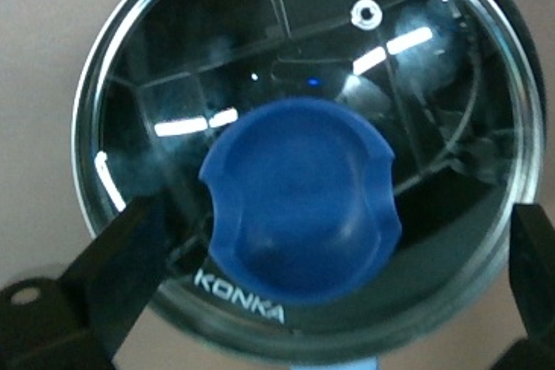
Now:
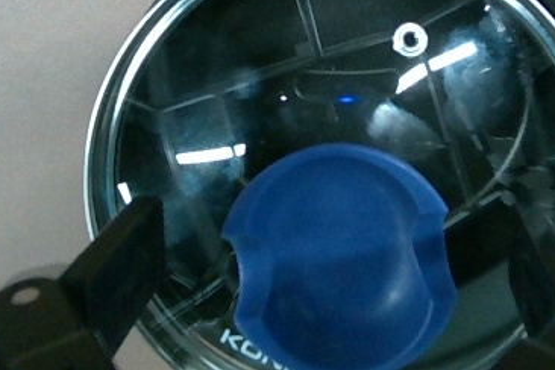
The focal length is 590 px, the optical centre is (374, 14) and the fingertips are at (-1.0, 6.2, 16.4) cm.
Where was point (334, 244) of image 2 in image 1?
[296, 186]
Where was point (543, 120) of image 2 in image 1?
[489, 97]
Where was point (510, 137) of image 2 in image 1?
[459, 111]
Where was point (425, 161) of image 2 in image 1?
[378, 126]
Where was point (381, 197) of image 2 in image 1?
[337, 145]
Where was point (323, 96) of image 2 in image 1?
[293, 79]
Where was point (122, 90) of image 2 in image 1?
[103, 67]
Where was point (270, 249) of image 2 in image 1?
[241, 189]
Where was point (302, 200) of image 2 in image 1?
[268, 148]
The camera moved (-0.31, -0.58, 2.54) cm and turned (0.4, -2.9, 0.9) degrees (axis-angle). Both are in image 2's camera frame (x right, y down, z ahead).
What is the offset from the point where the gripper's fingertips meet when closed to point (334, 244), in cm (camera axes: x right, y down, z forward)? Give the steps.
Match in image 1: (296, 186)
Lens distortion: small
With the camera's turn undone = (296, 186) rotated by (-0.4, 2.9, -0.9) degrees = (329, 191)
Disparity in y = 191 - 244 = -53 px
Pixels from centre = 191 - 14 = 177 px
Depth = (focal length × move down - pixels from centre × move ahead) / disparity = (590 × (-0.58) - 177 × 2.54) / (-53) = (-342.2 - 449.58) / (-53) = -791.78 / (-53) = 14.9 cm
Right of the camera = (x - centre x) × depth / focal length = (334 - 374) × 14.9 / 590 = -1.0 cm
Down from the camera = (y - centre y) × depth / focal length = (244 - 14) × 14.9 / 590 = 5.8 cm
Offset = (right, down, depth) - fingertips = (-1.0, 5.8, 14.9) - (-1.0, 6.2, 16.4) = (0.0, -0.4, -1.5) cm
Between the fingers? yes
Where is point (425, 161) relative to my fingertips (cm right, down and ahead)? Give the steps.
Match in image 1: (378, 126)
Lens distortion: small
With the camera's turn undone = (378, 126) rotated by (-0.4, 2.9, -0.9) degrees = (410, 130)
Disparity in y = 130 - 161 = -31 px
Pixels from centre = 130 - 14 = 116 px
Depth = (focal length × move down - pixels from centre × move ahead) / disparity = (590 × (-0.58) - 116 × 2.54) / (-31) = (-342.2 - 294.64) / (-31) = -636.84 / (-31) = 20.5 cm
Right of the camera = (x - centre x) × depth / focal length = (425 - 374) × 20.5 / 590 = 1.8 cm
Down from the camera = (y - centre y) × depth / focal length = (161 - 14) × 20.5 / 590 = 5.1 cm
Offset = (right, down, depth) - fingertips = (1.8, 5.1, 20.5) - (-1.0, 6.2, 16.4) = (2.8, -1.1, 4.1) cm
Between the fingers? no
